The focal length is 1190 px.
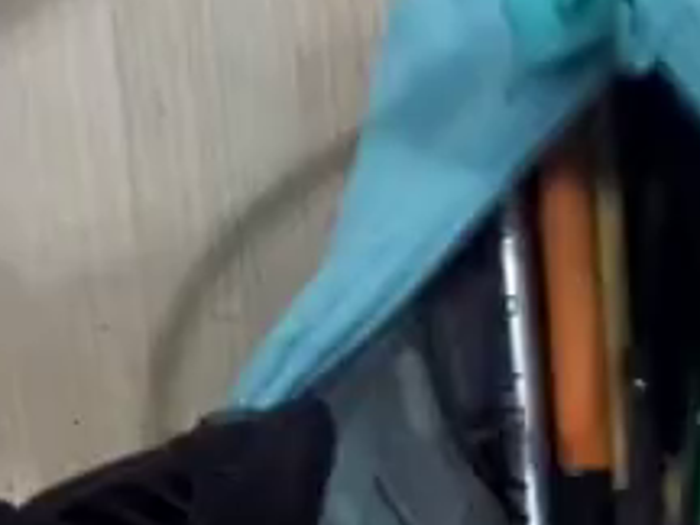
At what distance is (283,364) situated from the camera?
0.677 ft

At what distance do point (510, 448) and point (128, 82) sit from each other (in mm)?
122

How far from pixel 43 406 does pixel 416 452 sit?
0.372 feet

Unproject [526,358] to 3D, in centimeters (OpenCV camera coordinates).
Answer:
(3.2, 1.8, 21.7)

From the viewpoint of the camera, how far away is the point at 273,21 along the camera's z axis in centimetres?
26.9

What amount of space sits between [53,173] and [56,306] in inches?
1.21

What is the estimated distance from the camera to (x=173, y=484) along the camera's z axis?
0.598ft

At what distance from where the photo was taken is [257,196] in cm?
27.6

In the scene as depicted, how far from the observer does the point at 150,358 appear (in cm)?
29.0

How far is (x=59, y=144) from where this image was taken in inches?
11.30

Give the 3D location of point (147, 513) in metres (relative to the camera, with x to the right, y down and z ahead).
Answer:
(-0.029, 0.037, 0.180)

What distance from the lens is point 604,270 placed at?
0.209 m

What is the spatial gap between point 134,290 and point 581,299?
0.118 m

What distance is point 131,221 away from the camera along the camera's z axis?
28.6 cm

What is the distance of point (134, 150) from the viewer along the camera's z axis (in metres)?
0.283

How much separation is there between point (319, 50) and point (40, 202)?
0.245 ft

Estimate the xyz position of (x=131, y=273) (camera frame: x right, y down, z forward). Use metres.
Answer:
(-0.048, 0.003, 0.288)
